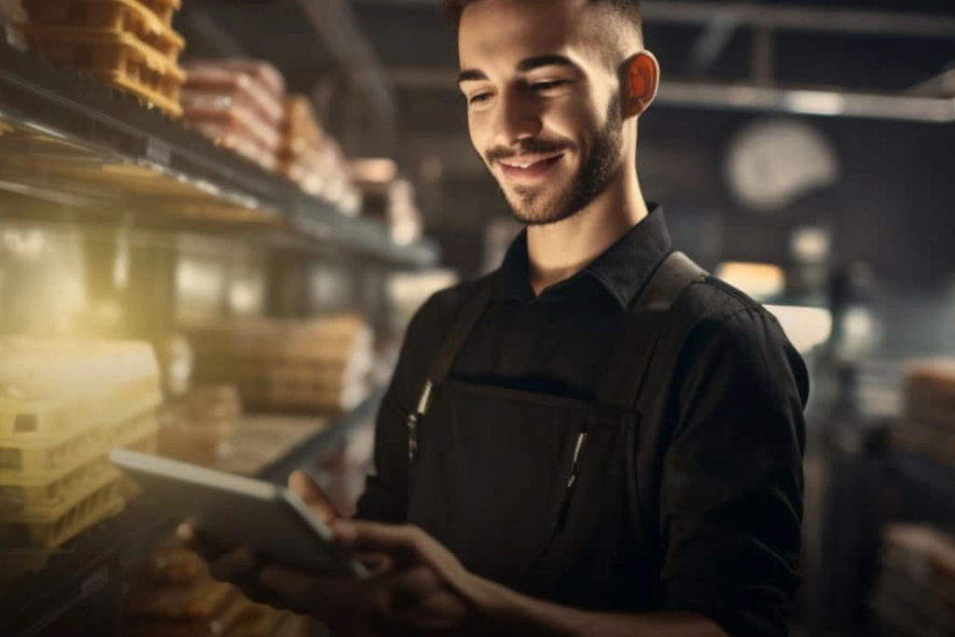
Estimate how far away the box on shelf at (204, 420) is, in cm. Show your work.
Endpoints: (160, 416), (240, 416)
Actual size ~ 21.5 cm
Size in pixels = 240 - 160 = 80 px
Focal length ~ 850 px
Depth = focal length * actual size / size in pixels = 850 * 21.5 / 80 = 228.4 cm
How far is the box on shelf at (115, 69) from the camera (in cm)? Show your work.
Endpoints: (31, 24), (180, 93)
Actual size ~ 25.8 cm
Size in pixels = sqrt((180 - 31)**2 + (93 - 24)**2) = 164 px
Depth = focal length * actual size / size in pixels = 850 * 25.8 / 164 = 133.7 cm
